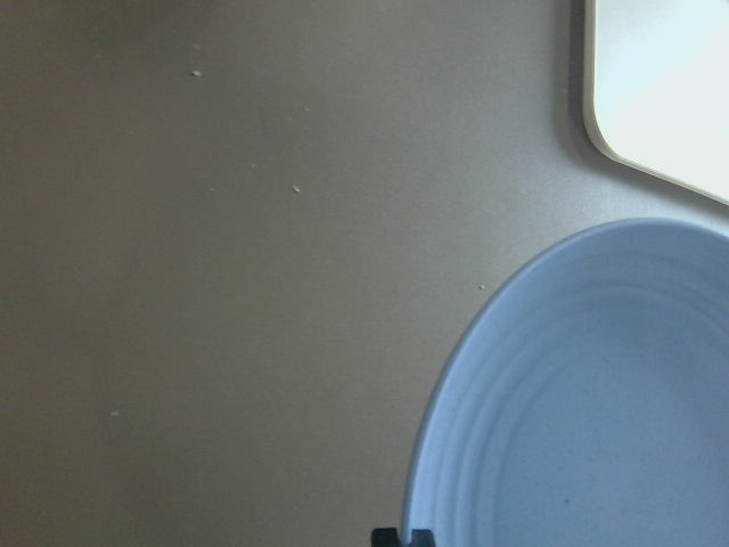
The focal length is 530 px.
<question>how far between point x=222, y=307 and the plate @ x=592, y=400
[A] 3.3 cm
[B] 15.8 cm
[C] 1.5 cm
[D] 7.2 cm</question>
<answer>B</answer>
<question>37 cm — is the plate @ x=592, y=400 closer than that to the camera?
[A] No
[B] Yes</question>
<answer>B</answer>
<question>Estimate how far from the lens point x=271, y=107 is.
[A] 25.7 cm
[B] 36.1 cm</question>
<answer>A</answer>
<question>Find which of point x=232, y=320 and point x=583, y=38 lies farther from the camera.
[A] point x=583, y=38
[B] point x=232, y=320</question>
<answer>A</answer>
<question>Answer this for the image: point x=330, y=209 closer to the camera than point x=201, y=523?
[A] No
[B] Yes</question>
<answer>A</answer>
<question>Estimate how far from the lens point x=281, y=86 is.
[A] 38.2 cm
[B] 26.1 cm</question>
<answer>B</answer>
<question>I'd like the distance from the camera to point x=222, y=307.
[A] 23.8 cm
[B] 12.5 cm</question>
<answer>A</answer>
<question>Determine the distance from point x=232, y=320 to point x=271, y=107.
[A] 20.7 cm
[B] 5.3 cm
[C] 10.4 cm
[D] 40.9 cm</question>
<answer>C</answer>
